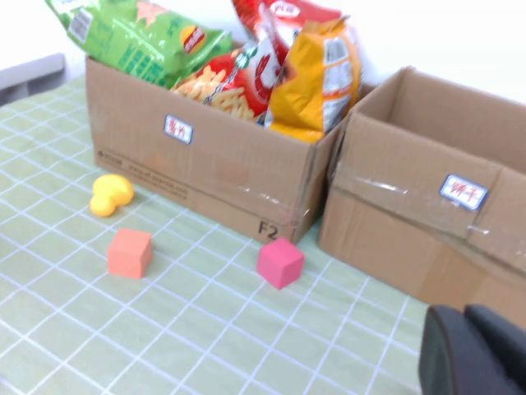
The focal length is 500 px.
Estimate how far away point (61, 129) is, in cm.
68.8
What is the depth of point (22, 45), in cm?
89.9
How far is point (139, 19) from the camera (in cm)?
59.7
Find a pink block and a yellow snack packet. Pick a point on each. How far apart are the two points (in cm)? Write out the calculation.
Pink block: at (280, 261), depth ≈ 51.7 cm
Yellow snack packet: at (316, 88), depth ≈ 51.3 cm
Difference in the image plane ≈ 18.2 cm
Depth difference = 51.7 - 51.3 = 0.4 cm
Straight-line distance = √(difference in the image plane² + depth difference²) = √(18.2² + 0.4²) = 18.2 cm
